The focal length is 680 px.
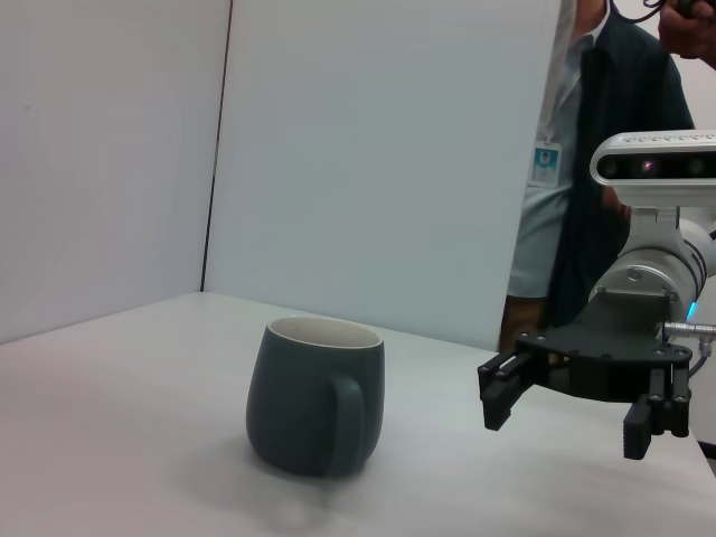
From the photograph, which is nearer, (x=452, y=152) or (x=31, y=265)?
(x=31, y=265)

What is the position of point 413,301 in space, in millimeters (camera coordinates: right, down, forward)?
(76, 36, 821)

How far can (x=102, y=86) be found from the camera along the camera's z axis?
64.9cm

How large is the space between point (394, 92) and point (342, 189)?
12.9 centimetres

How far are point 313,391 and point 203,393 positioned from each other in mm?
168

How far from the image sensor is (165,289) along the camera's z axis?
81.1 cm

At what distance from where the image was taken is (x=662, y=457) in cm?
55.2

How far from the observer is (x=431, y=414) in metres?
0.578

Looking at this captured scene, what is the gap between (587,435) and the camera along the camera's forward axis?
578 millimetres

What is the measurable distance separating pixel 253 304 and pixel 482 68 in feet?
1.313

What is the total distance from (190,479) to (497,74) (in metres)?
0.558

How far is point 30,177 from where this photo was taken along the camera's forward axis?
59.0 cm

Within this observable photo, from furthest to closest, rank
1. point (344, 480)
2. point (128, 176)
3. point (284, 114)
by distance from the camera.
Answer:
point (284, 114) > point (128, 176) > point (344, 480)

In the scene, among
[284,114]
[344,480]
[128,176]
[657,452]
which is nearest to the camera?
[344,480]

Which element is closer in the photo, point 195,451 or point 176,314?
point 195,451

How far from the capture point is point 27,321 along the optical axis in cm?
61.9

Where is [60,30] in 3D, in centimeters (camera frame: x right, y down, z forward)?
(-24.8, -20.6, 58.9)

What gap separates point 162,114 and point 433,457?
0.473 meters

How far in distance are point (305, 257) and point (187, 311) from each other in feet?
0.520

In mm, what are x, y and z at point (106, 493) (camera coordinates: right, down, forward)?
(-137, 125, 386)

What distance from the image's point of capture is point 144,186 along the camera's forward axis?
29.04 inches

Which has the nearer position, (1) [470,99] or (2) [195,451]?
(2) [195,451]

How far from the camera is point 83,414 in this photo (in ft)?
1.608
